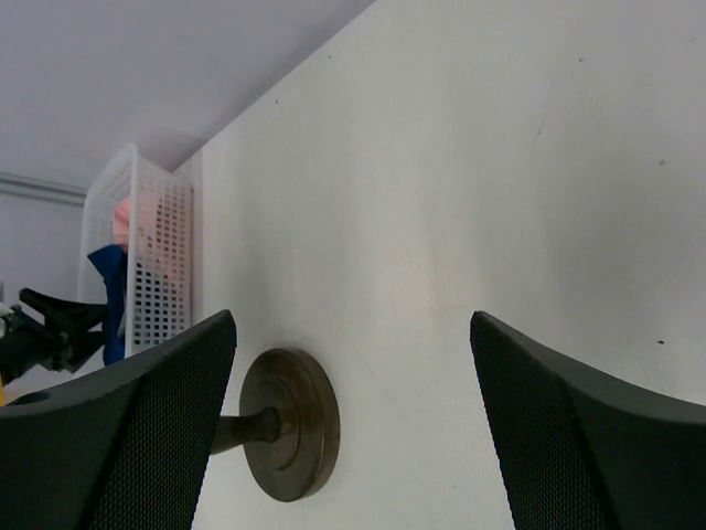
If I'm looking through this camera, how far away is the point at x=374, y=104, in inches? I'd say 16.8 inches.
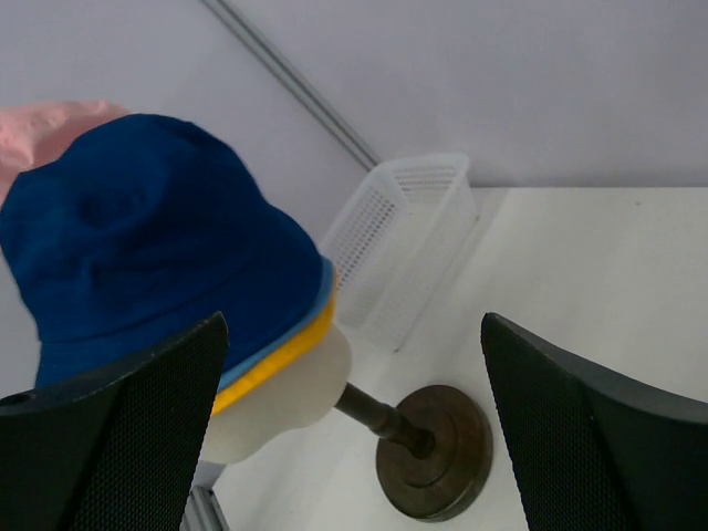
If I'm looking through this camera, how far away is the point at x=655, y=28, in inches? I'd say 14.9 inches.
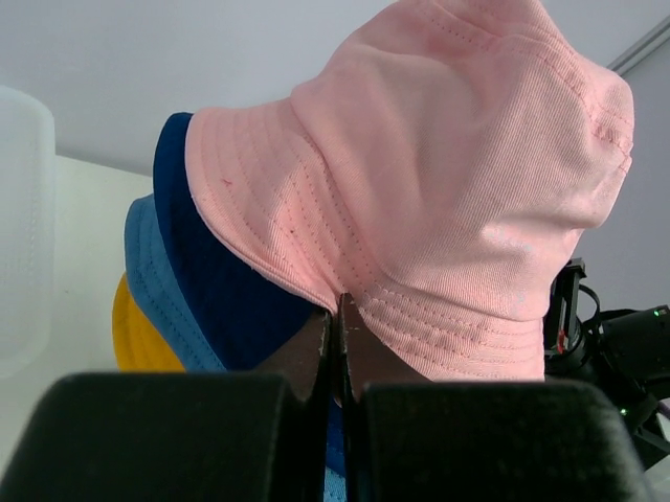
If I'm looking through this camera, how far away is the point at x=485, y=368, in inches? I'd say 5.5 inches.
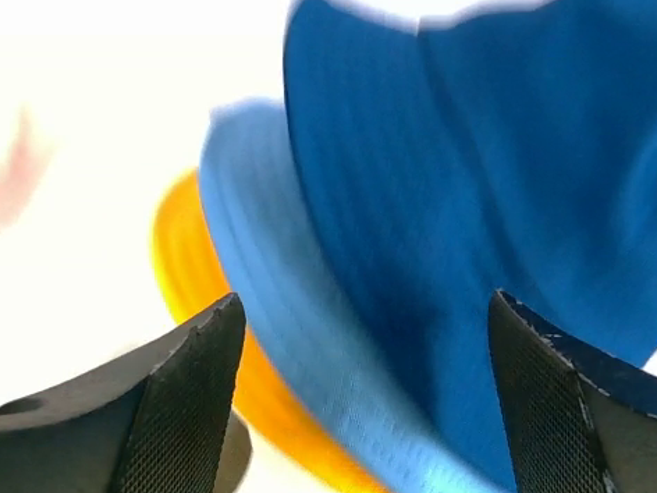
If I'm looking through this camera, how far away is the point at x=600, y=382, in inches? I'd say 3.3 inches.
